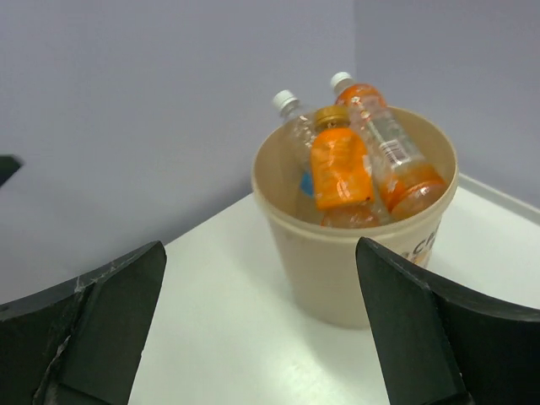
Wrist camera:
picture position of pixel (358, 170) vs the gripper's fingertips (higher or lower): higher
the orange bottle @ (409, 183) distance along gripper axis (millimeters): 150
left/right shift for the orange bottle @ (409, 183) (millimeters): 145 to the right
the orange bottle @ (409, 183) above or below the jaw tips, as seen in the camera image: above
